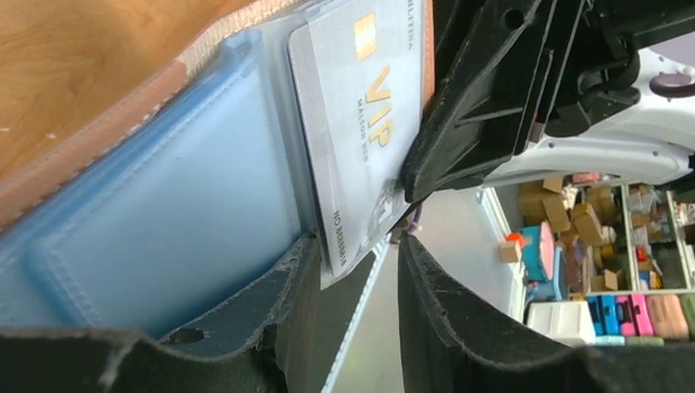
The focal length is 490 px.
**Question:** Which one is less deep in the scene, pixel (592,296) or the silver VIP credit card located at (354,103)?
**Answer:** the silver VIP credit card located at (354,103)

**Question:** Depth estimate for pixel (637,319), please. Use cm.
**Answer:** about 384.1 cm

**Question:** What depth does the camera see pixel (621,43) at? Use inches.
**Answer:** about 10.7 in

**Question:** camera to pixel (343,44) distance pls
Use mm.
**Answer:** about 124 mm

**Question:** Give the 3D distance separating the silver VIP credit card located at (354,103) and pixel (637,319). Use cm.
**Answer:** about 450.1 cm

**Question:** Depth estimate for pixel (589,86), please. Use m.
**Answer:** about 0.311 m

